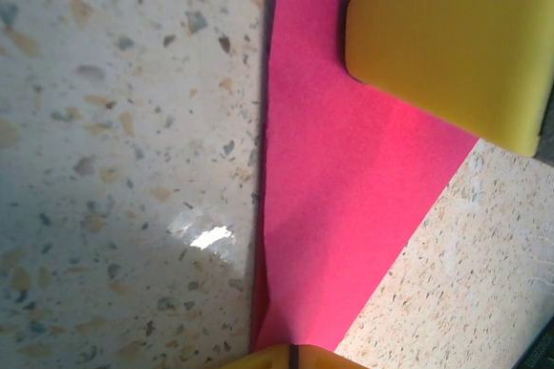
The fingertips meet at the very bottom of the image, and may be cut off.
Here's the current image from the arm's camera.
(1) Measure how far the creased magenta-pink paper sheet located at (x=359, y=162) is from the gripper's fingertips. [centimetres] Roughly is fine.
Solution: 5
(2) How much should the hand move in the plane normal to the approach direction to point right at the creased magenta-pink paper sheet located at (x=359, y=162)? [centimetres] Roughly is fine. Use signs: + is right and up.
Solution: 2, 5
